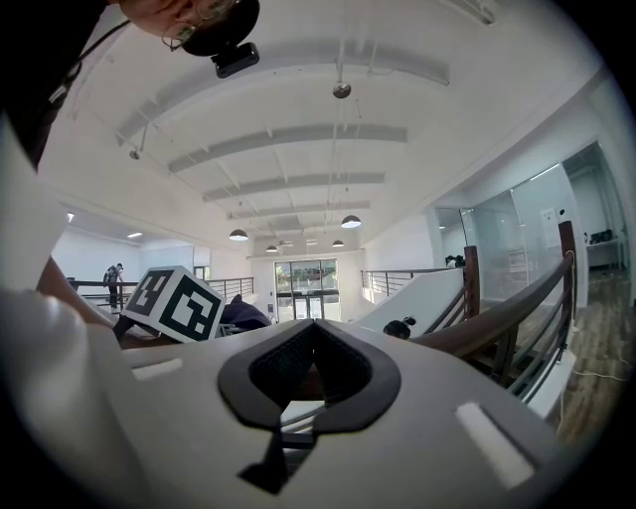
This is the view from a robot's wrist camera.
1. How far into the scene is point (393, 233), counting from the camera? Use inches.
126.8 inches
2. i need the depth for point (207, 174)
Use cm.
238.6 centimetres
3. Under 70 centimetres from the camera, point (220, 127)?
No
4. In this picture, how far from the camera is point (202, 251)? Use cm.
376.2 centimetres
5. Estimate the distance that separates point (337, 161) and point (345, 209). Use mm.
1591 millimetres
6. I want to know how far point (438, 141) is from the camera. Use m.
1.297 metres
